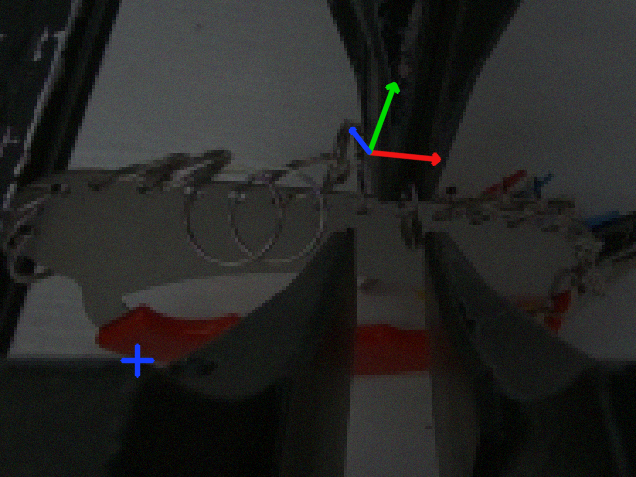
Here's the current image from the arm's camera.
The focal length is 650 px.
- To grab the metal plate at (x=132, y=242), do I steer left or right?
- left
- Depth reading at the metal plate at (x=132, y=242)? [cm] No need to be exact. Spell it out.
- fifteen centimetres
